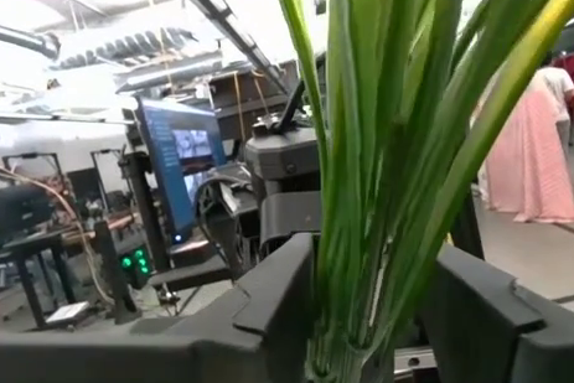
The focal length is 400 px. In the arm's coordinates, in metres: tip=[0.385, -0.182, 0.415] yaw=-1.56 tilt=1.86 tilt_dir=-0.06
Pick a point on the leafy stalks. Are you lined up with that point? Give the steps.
Leafy stalks: pixel (353, 148)
Where the gripper would land if lowered straight down: (384, 351)
Error right in the picture ≈ 0.002 m
Error up in the picture ≈ -0.019 m (measured parallel to the ground, though from here the point appears above the landing spot)
Picture right, in the arm's axes = (cos(yaw), sin(yaw)) = (cos(-1.56), sin(-1.56)) = (0.011, -1.000)
Picture up, in the arm's axes = (-sin(yaw), cos(yaw)) = (1.000, 0.011)
Move = error right × picture right + error up × picture up = 0.002 × (0.011, -1.000) + (-0.019) × (1.000, 0.011) = (-0.019, -0.002) m
Target = tip + move = (0.385, -0.182) + (-0.019, -0.002) = (0.366, -0.184) m
Length of the move = √((-0.019)² + (-0.002)²) = 0.019 m
Lined up (within 0.02 m)? 0.019 < 0.02, so yes
